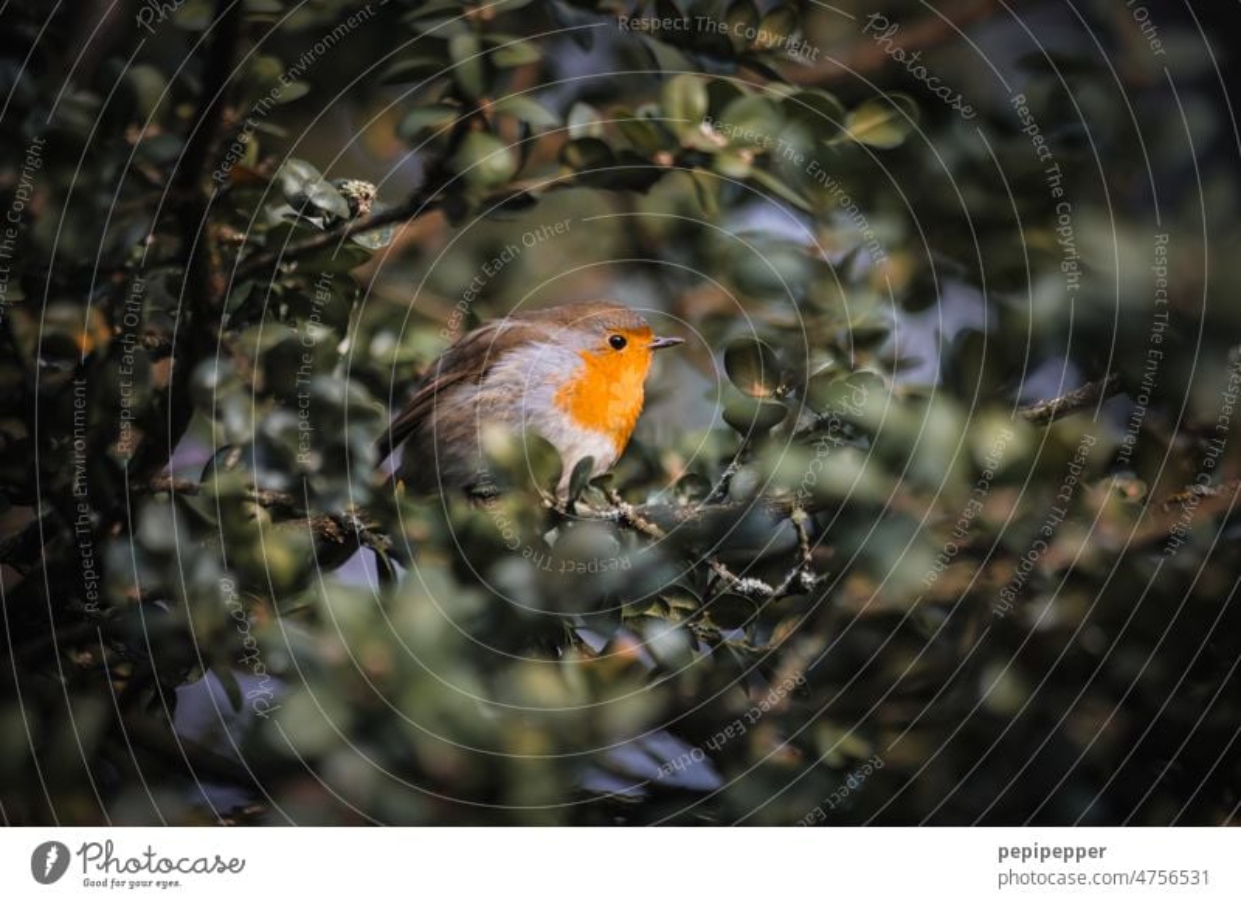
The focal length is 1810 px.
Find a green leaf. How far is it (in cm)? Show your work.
Location: (881, 121)
Endpoints: (846, 132), (917, 110)
Apparent size = √((917 − 846)² + (132 − 110)²) = 74 px
Real size ≈ 2.8 cm
Distance from the camera = focal length × real size / apparent size = 1810 × 2.8 / 74 = 68.5 cm
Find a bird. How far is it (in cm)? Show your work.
Location: (528, 393)
Endpoints: (379, 455), (683, 340)
Apparent size = √((683 − 379)² + (455 − 340)²) = 325 px
Real size ≈ 12.4 cm
Distance from the camera = focal length × real size / apparent size = 1810 × 12.4 / 325 = 69.1 cm
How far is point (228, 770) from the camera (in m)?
0.700
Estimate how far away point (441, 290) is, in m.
0.688
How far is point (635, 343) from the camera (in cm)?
69.3
